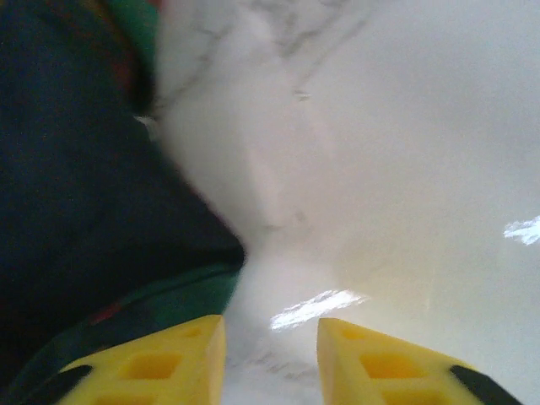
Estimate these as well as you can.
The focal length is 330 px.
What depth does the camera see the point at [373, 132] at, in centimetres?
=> 8.6 cm
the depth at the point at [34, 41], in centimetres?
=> 7.6 cm
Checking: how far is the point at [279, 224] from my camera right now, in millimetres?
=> 106 mm
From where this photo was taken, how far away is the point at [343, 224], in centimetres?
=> 9.8 cm
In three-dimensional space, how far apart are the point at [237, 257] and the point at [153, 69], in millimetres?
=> 65 mm
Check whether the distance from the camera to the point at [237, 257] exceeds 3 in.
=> yes
